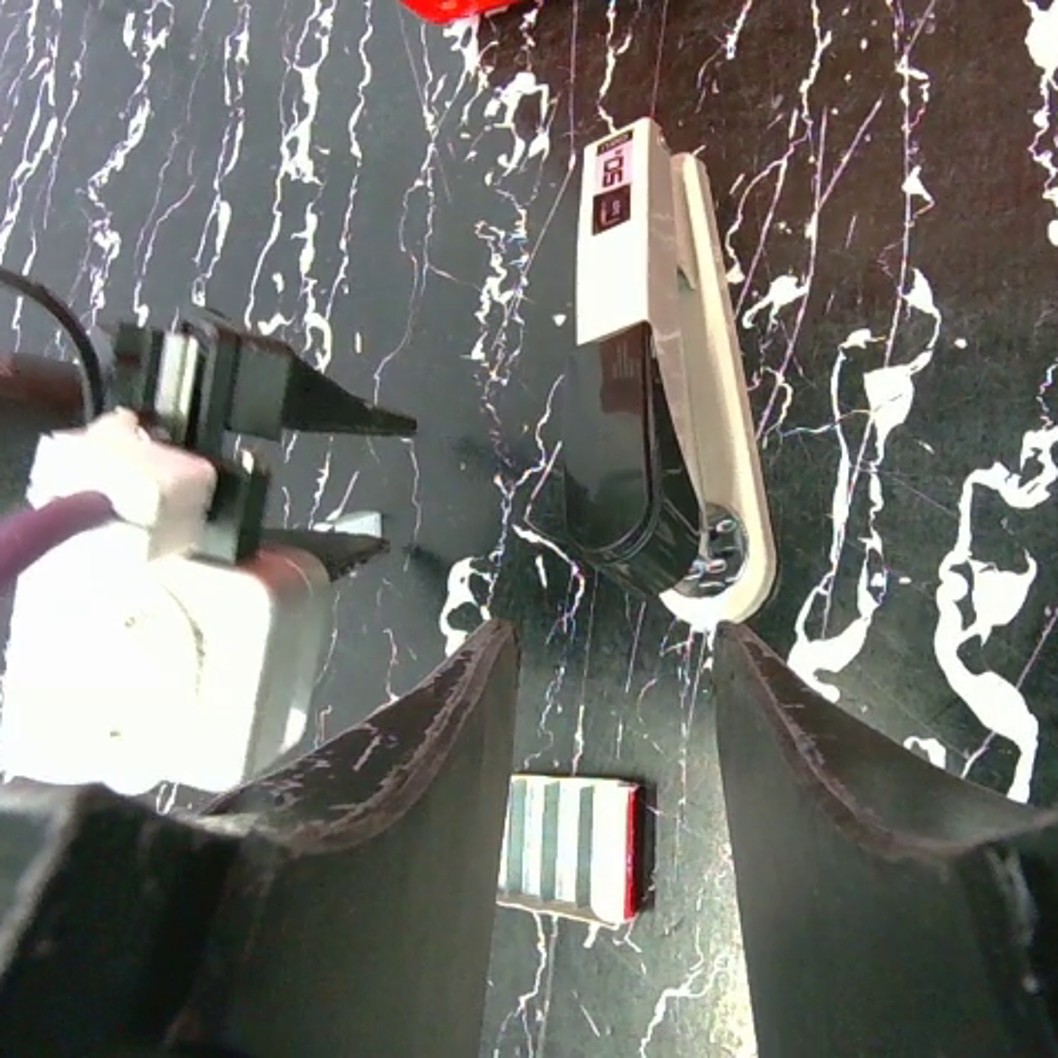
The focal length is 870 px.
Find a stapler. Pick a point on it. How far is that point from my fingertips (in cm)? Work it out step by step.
Where the fingertips would meet: at (617, 651), depth: about 14.9 cm
Stapler: at (666, 490), depth: about 20.4 cm
Ahead = object depth - fingertip depth = 20.4 - 14.9 = 5.5 cm
Right of the fingertips: about 1.1 cm
Down from the fingertips: about -3.1 cm
Total distance = sqrt(ahead^2 + right^2 + down^2) = sqrt(5.5^2 + 1.1^2 + (-3.1)^2) = 6.4 cm
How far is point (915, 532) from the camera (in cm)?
23.1
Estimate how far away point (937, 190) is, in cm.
24.3
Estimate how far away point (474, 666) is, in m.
0.121
